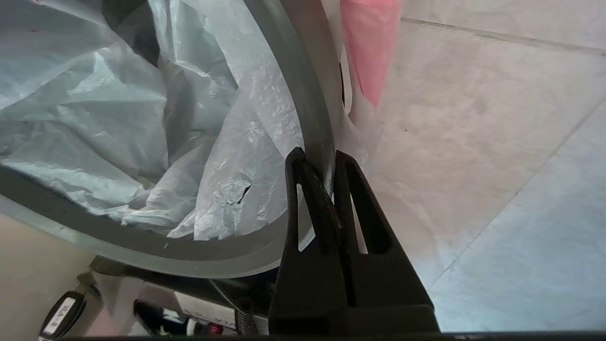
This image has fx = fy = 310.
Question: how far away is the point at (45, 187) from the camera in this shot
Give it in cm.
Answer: About 20.5 cm from the camera.

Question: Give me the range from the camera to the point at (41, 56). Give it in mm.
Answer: Roughly 184 mm.

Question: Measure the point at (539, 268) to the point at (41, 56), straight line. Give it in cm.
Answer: ~77.2 cm

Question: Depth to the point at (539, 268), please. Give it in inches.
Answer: Roughly 22.8 in.

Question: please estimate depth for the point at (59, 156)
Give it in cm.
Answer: Close to 20.0 cm.

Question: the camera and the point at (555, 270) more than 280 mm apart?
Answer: Yes.

